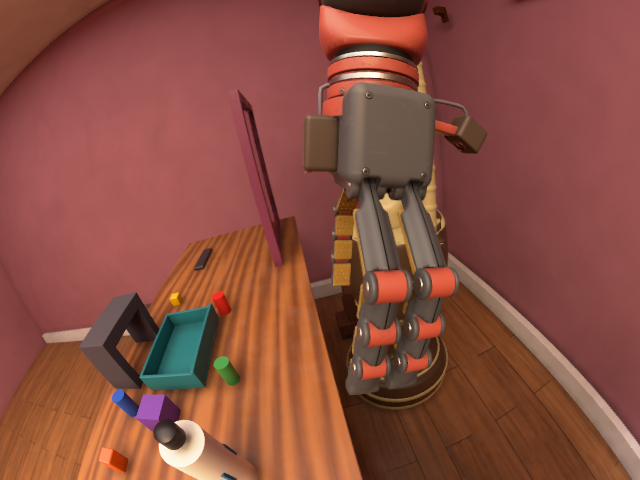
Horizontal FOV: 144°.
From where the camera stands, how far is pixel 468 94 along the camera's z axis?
3.946 feet

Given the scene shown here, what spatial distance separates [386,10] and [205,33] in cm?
174.7

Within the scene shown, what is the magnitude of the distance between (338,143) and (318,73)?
1.598m

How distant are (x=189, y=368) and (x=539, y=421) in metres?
1.482

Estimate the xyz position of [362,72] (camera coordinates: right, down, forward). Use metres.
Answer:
(0.025, -0.097, 0.124)

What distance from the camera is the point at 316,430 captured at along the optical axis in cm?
34.0

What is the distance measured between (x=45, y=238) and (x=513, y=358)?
3756mm

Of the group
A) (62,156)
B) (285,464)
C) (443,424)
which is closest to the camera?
(285,464)

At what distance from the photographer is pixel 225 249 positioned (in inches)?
43.07

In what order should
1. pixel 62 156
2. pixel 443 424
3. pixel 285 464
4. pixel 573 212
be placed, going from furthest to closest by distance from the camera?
pixel 62 156
pixel 443 424
pixel 573 212
pixel 285 464

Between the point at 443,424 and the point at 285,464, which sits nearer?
the point at 285,464

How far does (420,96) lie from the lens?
11.6 centimetres

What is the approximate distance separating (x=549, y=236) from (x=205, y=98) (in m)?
2.117

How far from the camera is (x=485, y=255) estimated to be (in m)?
1.499

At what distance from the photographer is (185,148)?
4.711ft

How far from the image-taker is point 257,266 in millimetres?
895

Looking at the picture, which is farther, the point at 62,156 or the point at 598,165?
the point at 62,156

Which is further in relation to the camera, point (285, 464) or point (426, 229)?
point (285, 464)

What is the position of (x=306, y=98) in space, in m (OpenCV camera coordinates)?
(-0.086, -0.900, 1.449)

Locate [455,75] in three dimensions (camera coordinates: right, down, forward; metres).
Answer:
(0.870, -1.056, 1.236)

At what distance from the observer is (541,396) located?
2.531 ft

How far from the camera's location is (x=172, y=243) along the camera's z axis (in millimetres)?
1673

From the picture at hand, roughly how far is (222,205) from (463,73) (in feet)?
5.910
